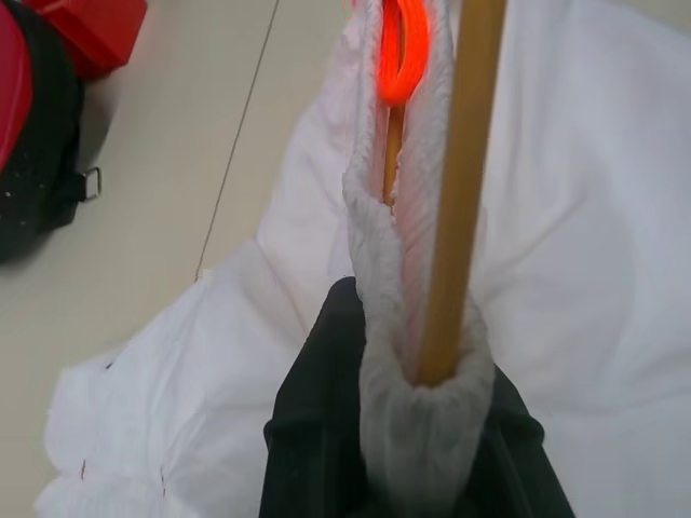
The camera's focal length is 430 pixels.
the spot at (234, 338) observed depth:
22.2 centimeters
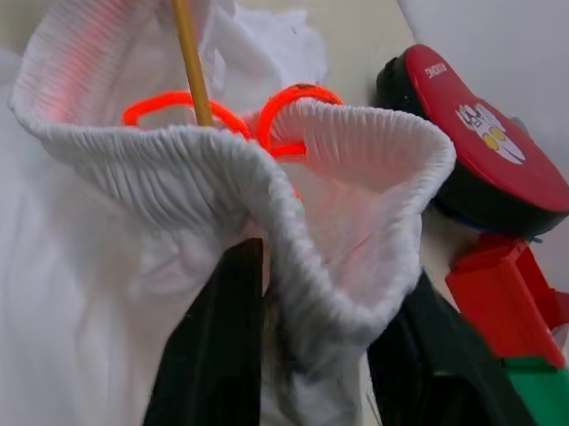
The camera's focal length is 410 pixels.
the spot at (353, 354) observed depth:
6.4 centimeters
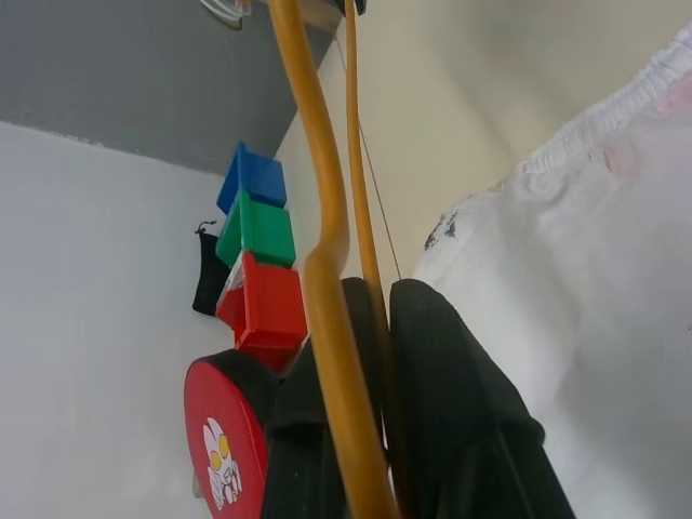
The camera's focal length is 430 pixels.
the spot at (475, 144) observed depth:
30.6 centimeters
